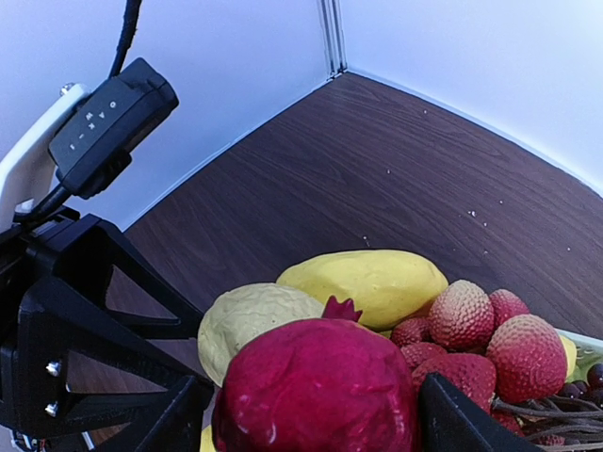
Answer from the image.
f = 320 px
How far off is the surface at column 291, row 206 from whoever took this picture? 40.8 cm
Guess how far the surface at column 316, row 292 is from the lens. 19.7 cm
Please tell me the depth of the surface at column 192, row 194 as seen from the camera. 45.2 cm
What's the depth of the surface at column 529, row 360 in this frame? 9.7 cm
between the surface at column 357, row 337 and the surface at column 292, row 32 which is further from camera the surface at column 292, row 32
